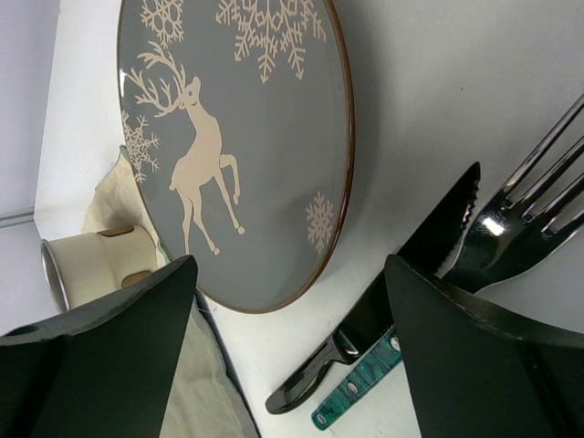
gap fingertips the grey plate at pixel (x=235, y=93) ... 10.0 cm
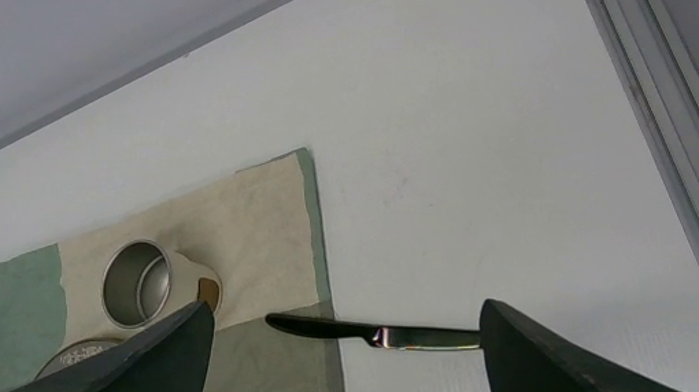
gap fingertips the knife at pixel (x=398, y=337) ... 29.9 cm
